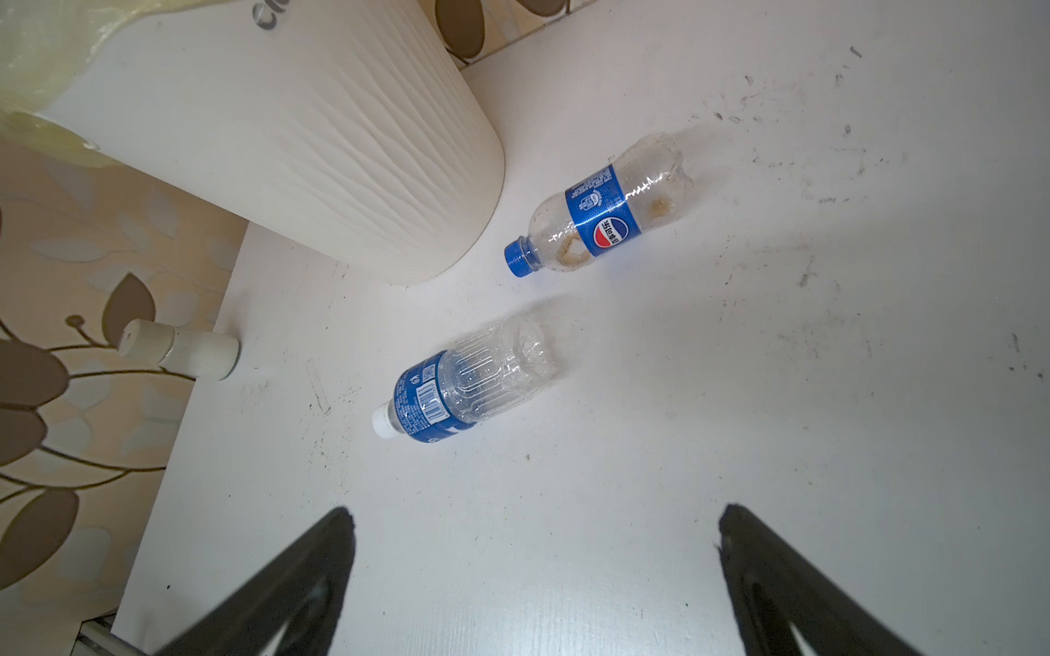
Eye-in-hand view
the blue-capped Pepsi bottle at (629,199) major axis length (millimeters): 152
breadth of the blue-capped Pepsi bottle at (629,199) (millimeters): 54
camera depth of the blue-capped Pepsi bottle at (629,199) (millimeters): 266
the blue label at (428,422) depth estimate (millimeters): 286
